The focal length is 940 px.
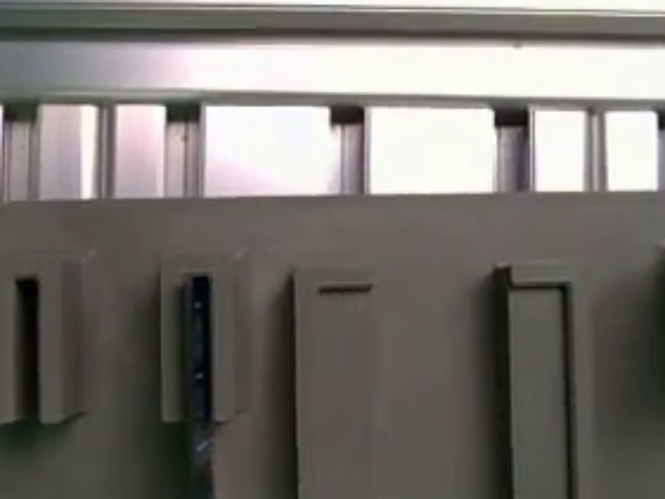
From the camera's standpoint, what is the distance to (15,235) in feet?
0.698

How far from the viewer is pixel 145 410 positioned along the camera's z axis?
0.213 meters

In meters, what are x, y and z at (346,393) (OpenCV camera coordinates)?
(0.003, 0.032, 0.209)

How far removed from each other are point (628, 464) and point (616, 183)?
6.6cm

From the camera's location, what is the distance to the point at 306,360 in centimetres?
20.7

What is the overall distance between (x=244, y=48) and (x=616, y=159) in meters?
0.093

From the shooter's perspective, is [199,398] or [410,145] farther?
[410,145]

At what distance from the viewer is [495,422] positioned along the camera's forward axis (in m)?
0.220

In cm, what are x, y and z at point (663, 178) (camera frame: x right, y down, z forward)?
(8.0, -1.7, 23.7)

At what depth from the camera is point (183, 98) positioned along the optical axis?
8.80 inches

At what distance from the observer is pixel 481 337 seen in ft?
0.725

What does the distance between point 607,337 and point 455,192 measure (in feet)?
0.159

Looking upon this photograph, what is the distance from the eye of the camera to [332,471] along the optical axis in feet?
0.677

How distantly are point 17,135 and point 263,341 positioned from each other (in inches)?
3.03

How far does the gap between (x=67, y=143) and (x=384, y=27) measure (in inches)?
3.20

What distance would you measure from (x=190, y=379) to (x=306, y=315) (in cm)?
3.1

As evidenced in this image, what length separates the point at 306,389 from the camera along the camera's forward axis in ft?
0.677

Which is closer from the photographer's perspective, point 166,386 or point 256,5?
point 166,386

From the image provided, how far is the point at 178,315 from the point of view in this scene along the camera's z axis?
19.3 centimetres

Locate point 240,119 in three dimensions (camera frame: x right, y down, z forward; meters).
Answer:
(-0.022, -0.031, 0.224)
